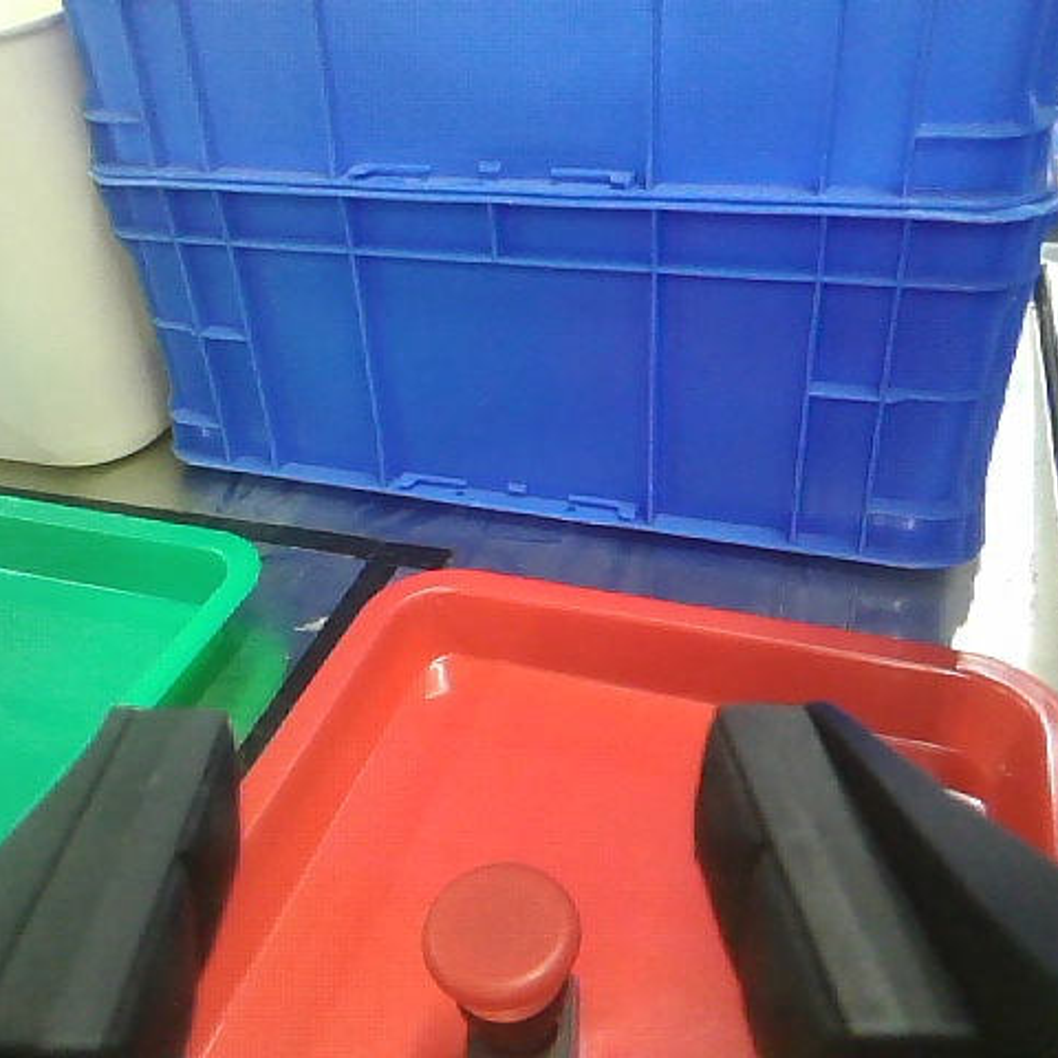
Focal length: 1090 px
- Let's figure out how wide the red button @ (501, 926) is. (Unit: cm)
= 3.7
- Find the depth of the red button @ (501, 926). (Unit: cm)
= 26.4
